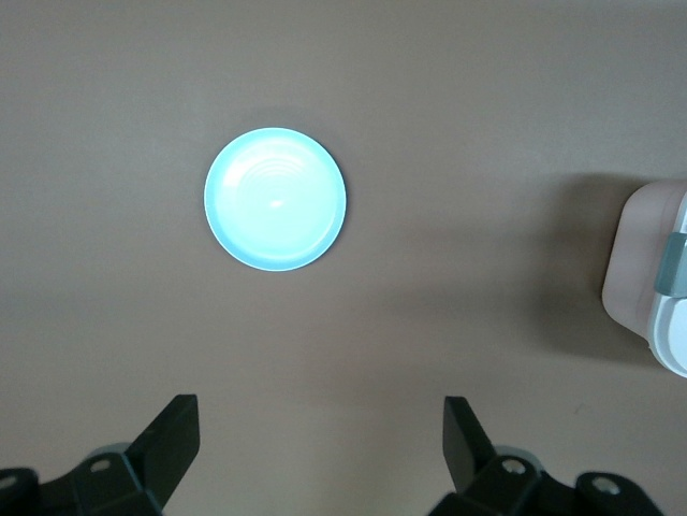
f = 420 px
1. The blue plate is how far from the camera? Don't guess: give "n/a" if it isn't shown.
55.6 centimetres.
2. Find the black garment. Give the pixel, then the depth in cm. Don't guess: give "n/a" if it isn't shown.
n/a
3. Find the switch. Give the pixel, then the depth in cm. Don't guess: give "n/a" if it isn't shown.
n/a
4. Tell me the distance between the camera and the spot at pixel x=662, y=79.
53.1 centimetres.
5. Estimate the true distance between the spot at pixel x=289, y=286 and the spot at pixel x=288, y=151.
18.3 centimetres.
